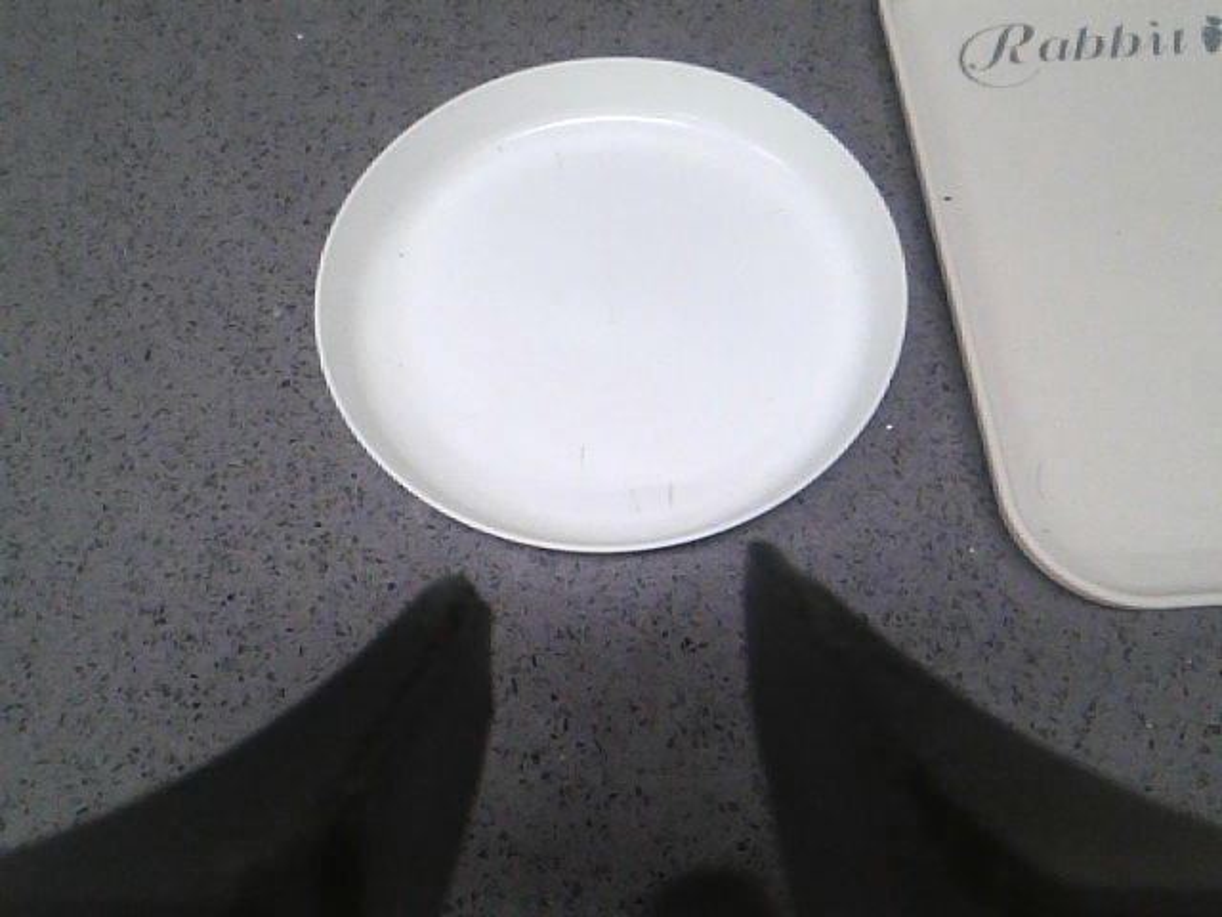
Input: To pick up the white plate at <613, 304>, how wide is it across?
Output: Probably around 7.2 in.
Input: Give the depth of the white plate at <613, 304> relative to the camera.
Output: 12.2 in, roughly.
